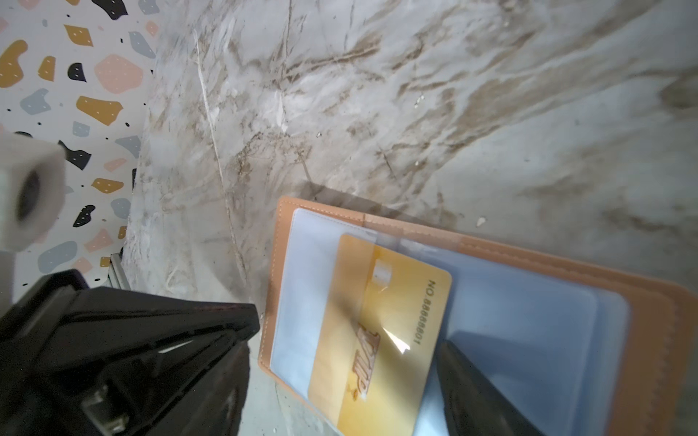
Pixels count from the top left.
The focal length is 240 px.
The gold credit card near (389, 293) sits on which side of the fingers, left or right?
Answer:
Right, that's it.
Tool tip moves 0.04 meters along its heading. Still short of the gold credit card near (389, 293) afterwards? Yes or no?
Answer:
No.
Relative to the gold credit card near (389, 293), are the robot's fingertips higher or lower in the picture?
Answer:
The robot's fingertips are lower in the picture.
